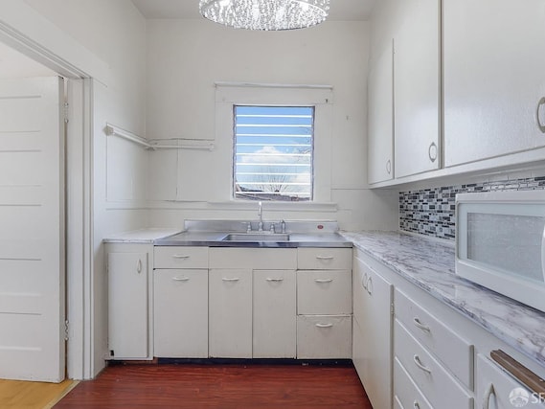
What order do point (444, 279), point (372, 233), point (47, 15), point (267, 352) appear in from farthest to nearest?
point (372, 233)
point (267, 352)
point (47, 15)
point (444, 279)

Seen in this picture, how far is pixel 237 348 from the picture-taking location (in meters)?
2.19

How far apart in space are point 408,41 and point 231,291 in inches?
73.9

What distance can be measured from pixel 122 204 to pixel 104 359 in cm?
107

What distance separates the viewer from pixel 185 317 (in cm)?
219

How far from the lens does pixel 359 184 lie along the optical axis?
279cm

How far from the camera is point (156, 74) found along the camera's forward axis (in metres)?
2.84

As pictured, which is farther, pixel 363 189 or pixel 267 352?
pixel 363 189

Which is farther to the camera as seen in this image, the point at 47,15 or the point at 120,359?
the point at 120,359

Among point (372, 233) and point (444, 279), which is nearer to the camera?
point (444, 279)

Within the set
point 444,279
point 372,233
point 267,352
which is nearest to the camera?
point 444,279

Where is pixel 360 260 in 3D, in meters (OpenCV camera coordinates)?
(0.55, 0.35, 1.97)

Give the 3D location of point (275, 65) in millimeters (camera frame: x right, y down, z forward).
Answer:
(28, -1217, 2792)

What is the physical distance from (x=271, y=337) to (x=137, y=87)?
2.25 meters

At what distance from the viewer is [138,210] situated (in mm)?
2702

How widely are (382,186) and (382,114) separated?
0.52 m

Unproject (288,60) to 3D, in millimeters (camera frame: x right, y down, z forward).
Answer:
(146, -1260, 2789)

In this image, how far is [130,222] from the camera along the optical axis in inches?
101

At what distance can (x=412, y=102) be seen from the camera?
1700 mm

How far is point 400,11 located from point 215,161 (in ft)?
5.80

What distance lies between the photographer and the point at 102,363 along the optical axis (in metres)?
2.18

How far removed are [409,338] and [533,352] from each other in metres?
0.65

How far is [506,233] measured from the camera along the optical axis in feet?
2.79
